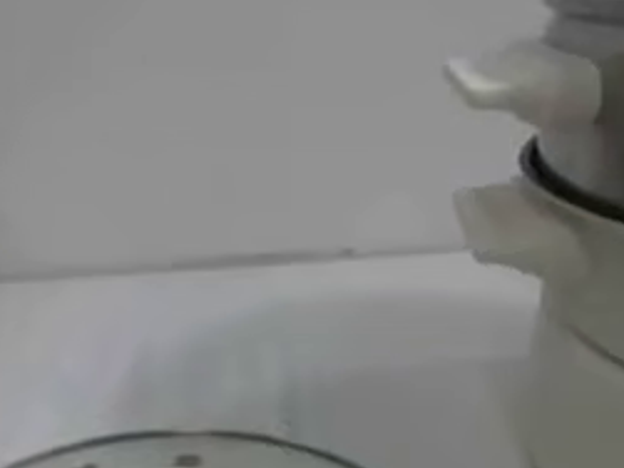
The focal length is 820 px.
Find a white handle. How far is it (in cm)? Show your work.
Pixel: (518, 232)
Edges: (473, 251), (559, 218)
Size in the image = √((559 - 473)² + (251 - 218)²) = 92 px
Physical size ≈ 3.4 cm
Depth = focal length · physical size / size in the image = 820 · 3.4 / 92 = 30.3 cm
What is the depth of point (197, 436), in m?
0.445
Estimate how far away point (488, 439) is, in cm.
42.9
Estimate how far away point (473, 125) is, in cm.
64.0
